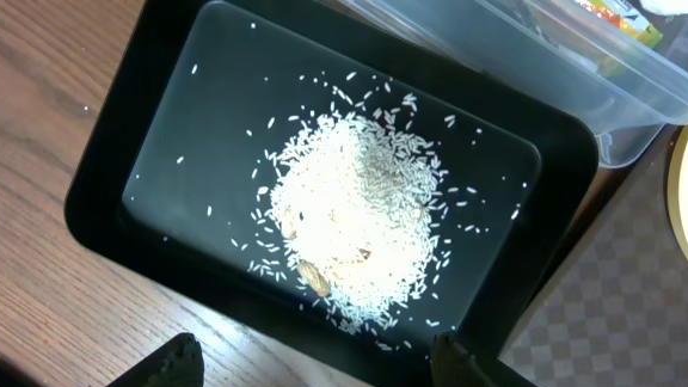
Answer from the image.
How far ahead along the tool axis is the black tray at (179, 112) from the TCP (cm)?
19.5

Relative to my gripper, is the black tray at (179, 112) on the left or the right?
left

